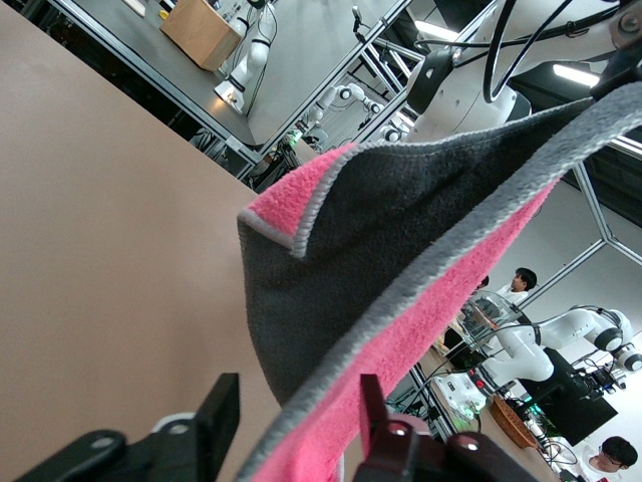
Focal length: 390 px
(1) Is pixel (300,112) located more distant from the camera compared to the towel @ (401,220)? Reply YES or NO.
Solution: YES
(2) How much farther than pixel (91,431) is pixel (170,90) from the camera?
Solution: 134.4 centimeters
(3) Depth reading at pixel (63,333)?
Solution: 47.7 centimeters
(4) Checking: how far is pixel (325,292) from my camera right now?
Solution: 19.8 centimeters
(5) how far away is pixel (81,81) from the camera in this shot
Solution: 108.2 centimeters
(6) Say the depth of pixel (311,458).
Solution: 17.5 centimeters
